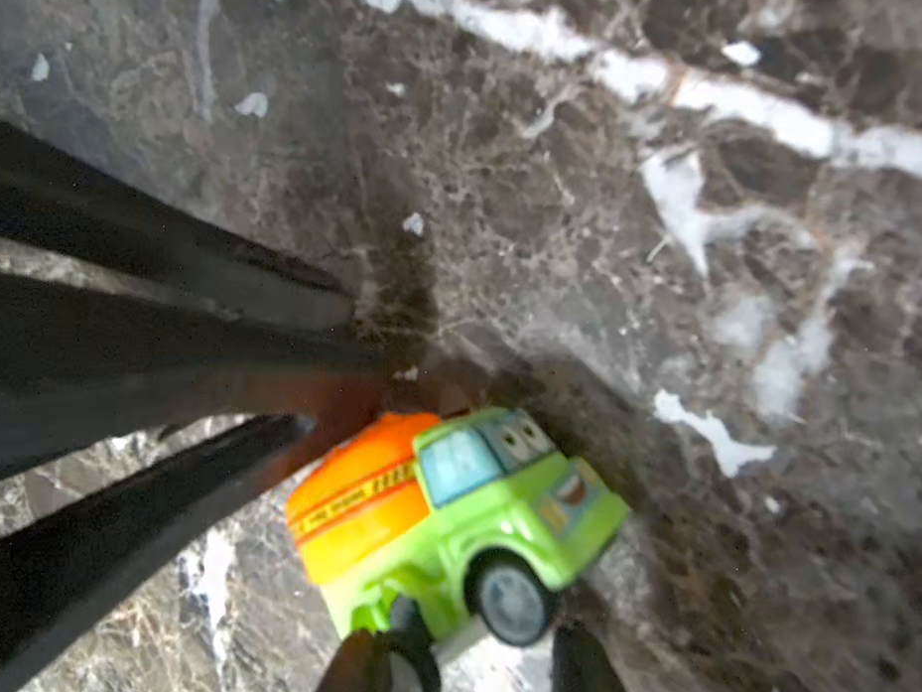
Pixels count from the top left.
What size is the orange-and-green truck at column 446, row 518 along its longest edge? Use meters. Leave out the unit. 0.052
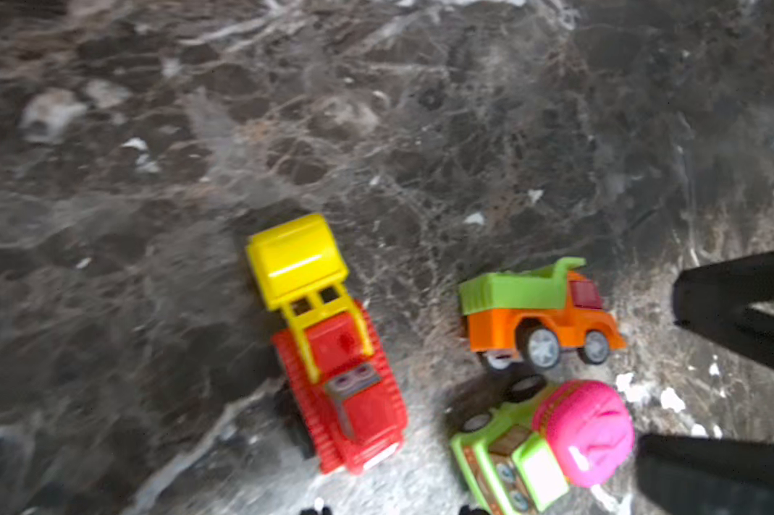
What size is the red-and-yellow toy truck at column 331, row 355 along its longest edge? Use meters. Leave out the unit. 0.067
